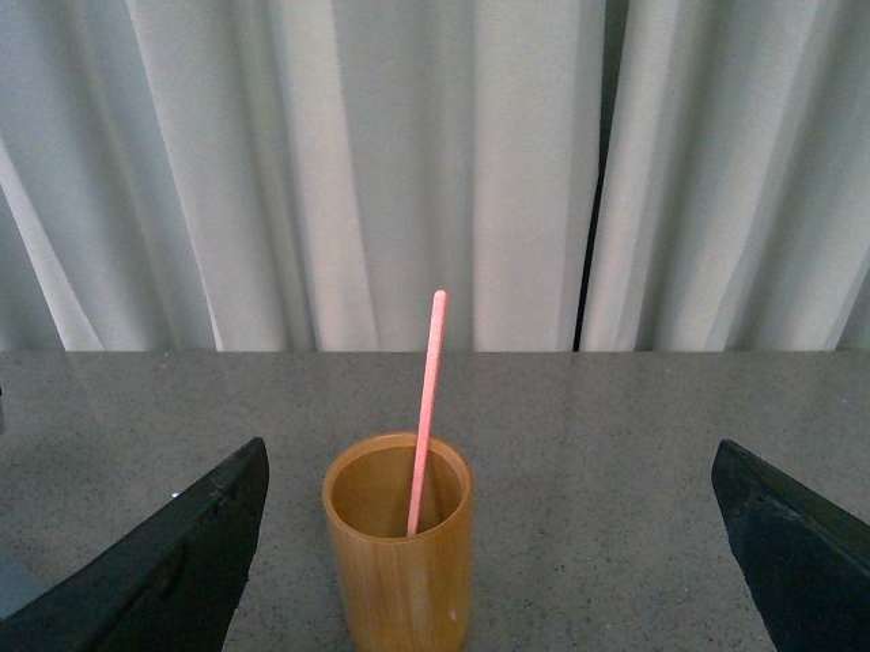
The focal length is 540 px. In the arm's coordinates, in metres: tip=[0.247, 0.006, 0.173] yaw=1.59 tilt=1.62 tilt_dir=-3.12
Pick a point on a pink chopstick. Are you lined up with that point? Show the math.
Pink chopstick: at (424, 431)
Where the gripper would land if lowered vertically: below the picture
Error right in the picture ~ -0.018 m
Error up in the picture ~ 0.174 m
Picture right, in the arm's axes = (cos(yaw), sin(yaw)) = (cos(1.59), sin(1.59)) = (-0.019, 1.000)
Picture up, in the arm's axes = (-sin(yaw), cos(yaw)) = (-1.000, -0.019)
Move = error right * picture right + error up * picture up = -0.018 * (-0.019, 1.000) + 0.174 * (-1.000, -0.019) = (-0.174, -0.021) m
Target = tip + move = (0.247, 0.006) + (-0.174, -0.021) = (0.073, -0.015) m
Length of the move = sqrt((-0.174)**2 + (-0.021)**2) = 0.175 m
Lined up (within 0.02 m)? 0.175 >= 0.02, so no
